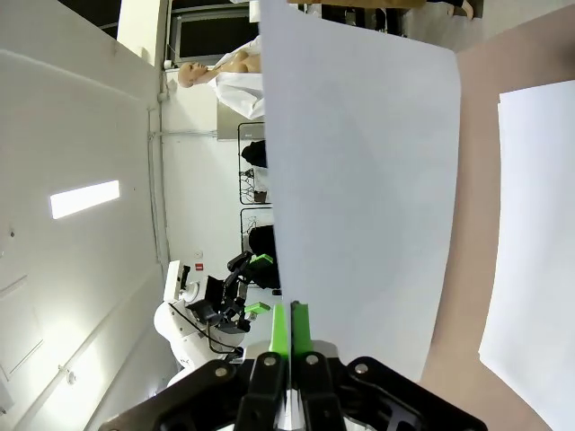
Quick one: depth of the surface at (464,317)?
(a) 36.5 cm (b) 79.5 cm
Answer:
a
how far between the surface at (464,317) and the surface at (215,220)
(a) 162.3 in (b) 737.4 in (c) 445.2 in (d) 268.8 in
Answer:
a
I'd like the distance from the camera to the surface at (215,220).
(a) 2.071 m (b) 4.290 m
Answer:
b
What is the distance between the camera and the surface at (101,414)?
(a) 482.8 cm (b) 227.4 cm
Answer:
b
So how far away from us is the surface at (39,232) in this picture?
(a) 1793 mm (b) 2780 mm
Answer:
a
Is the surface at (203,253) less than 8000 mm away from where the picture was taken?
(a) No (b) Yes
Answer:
b
